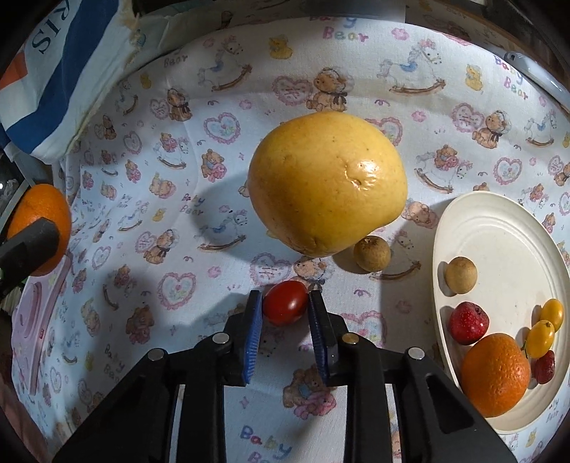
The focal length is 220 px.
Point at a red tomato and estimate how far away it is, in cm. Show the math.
Position in the image: (285, 301)
Edge pixels: (276, 284), (295, 321)
Apparent size = sqrt((295 - 276)^2 + (321 - 284)^2) = 42 px
Physical size: about 2.3 cm
Distance = focal length * physical size / apparent size = 220 * 2.3 / 42 = 12.0 cm
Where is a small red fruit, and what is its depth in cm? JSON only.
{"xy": [462, 320], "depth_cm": 8.6}
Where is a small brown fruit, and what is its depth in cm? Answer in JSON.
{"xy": [373, 254], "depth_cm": 12.5}
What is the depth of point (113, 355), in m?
0.118
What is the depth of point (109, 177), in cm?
24.0
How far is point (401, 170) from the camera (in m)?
0.096
